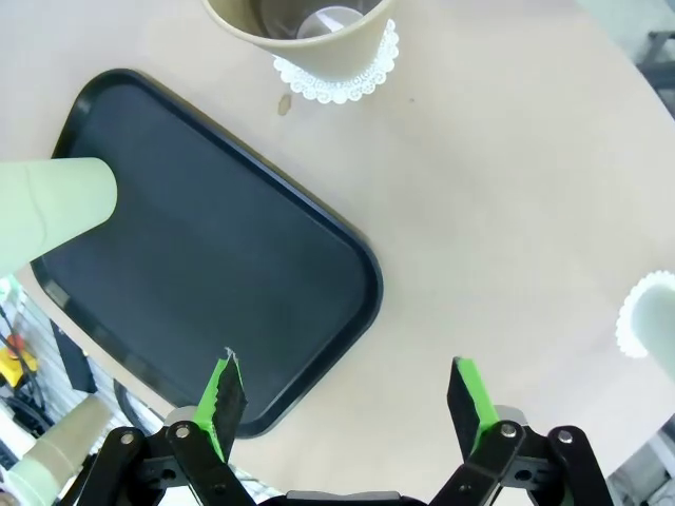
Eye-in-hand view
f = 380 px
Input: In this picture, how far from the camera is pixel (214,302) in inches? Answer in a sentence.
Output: Its depth is about 13.0 in.
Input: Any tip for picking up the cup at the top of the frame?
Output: Grip gently, keep it upright
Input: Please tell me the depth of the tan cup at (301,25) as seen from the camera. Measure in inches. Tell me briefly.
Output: Estimated at 10.1 in.
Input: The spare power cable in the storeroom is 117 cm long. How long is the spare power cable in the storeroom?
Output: The spare power cable is 117 cm long.
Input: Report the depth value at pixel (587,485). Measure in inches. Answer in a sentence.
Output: I'd say 2.6 in.
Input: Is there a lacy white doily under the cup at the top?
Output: Yes, there's a scalloped white doily under it.
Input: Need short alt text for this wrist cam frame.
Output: Gripper over table with dark tray and cups
